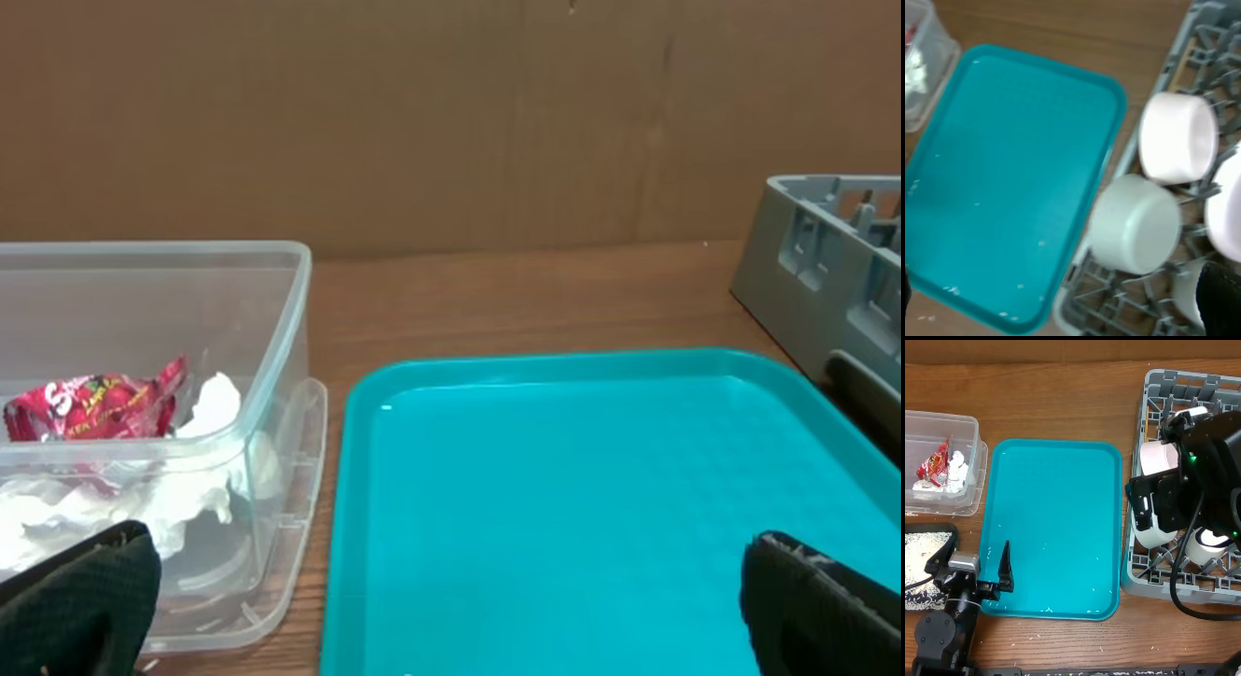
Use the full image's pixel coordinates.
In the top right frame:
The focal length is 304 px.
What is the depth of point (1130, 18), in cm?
51.0
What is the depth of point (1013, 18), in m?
0.549
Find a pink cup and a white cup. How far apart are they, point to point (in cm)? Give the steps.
Pink cup: pixel (1177, 135), depth ≈ 32.7 cm
White cup: pixel (1135, 224), depth ≈ 30.8 cm
Gap in the image plane ≈ 10.6 cm
Depth gap = 32.7 - 30.8 = 1.9 cm
Total distance = √(gap in the image plane² + depth gap²) = √(10.6² + 1.9²) = 10.8 cm
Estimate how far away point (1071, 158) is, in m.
0.468
